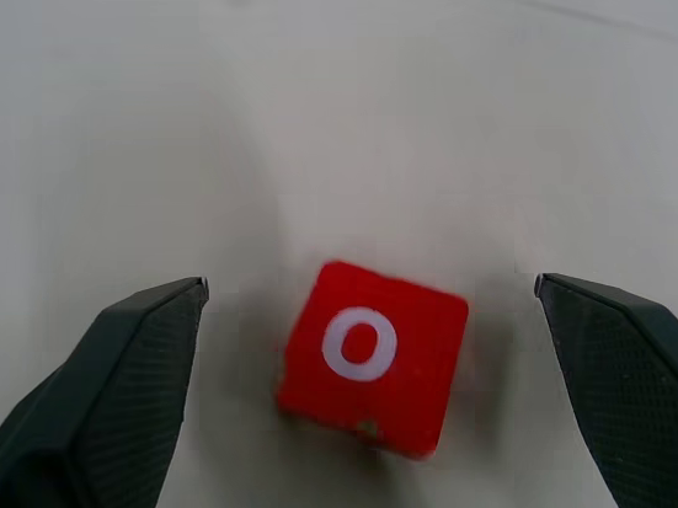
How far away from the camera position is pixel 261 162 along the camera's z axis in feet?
0.409

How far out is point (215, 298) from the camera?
0.356 feet

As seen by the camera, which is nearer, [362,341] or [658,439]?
[658,439]

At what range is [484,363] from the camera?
10.3 centimetres

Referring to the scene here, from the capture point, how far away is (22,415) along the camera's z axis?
0.199 feet

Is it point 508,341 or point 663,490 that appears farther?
point 508,341

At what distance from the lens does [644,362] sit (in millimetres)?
66

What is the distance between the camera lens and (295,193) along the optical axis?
0.121 m

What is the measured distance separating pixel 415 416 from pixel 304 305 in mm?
35

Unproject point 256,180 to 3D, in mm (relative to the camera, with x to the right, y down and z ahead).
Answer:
(-21, -19, 123)

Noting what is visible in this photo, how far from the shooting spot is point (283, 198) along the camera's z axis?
0.120 m

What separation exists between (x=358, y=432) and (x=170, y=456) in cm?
3.2

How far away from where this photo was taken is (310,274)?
4.39 inches

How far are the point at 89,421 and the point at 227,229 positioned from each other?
63 millimetres

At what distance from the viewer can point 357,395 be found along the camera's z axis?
8.9cm

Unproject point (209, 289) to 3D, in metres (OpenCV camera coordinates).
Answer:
(-0.029, 0.008, 0.109)

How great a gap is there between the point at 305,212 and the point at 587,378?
7.0cm

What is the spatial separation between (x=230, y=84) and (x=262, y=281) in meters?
0.061

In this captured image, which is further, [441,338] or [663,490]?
[441,338]

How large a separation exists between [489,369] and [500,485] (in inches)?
0.88

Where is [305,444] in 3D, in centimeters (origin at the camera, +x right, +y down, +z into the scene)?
(-0.7, 3.8, 9.6)
